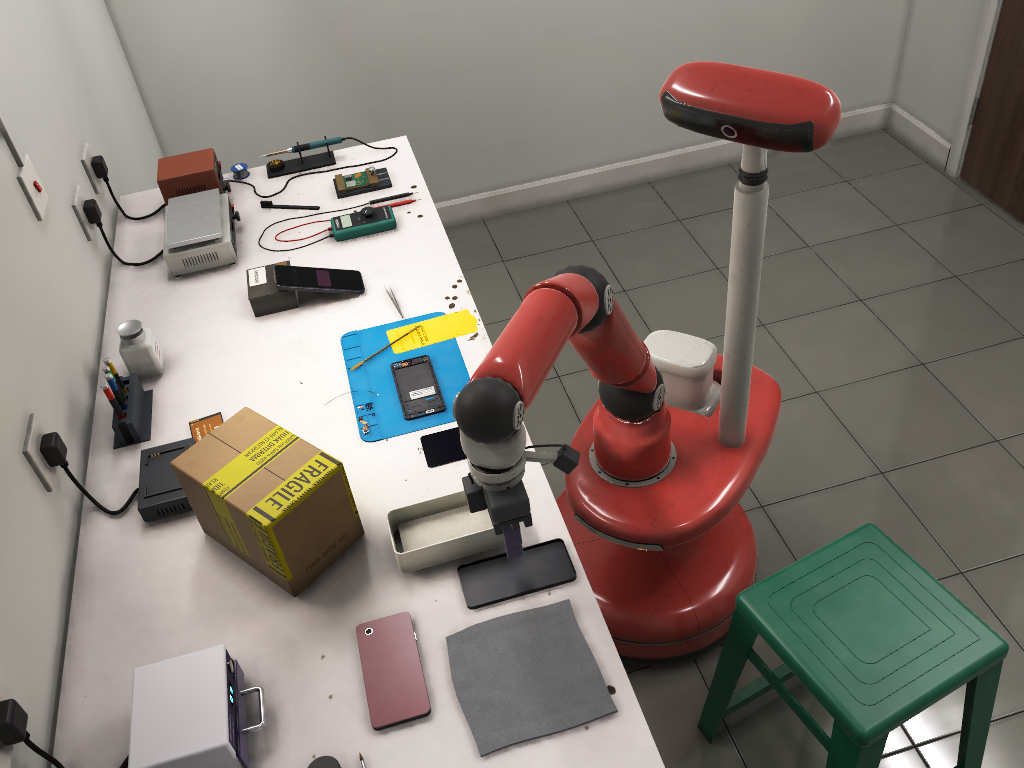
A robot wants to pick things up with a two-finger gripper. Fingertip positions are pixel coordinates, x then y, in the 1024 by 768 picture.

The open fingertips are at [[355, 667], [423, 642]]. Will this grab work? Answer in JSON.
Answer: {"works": true}

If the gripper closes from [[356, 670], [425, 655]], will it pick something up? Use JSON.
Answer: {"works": true}

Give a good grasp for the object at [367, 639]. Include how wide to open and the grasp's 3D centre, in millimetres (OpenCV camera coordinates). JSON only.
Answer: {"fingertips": [[356, 678], [427, 658]], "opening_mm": 90, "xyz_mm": [-149, 354, 1154]}

